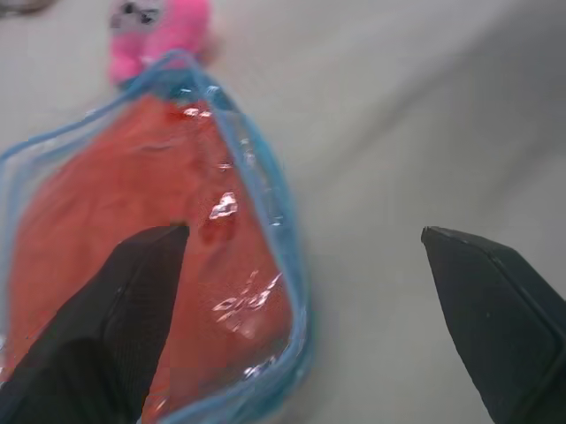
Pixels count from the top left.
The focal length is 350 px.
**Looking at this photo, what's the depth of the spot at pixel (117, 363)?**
6.0 cm

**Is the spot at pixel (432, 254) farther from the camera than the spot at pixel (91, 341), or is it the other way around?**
the spot at pixel (432, 254)

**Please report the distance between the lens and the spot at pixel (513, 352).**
6.4 cm

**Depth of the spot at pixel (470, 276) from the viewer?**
7.8 cm

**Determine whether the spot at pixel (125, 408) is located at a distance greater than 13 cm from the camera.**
no

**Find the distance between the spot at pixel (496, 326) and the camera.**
6.8 cm

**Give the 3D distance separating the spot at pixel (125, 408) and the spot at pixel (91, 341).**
1.7 cm

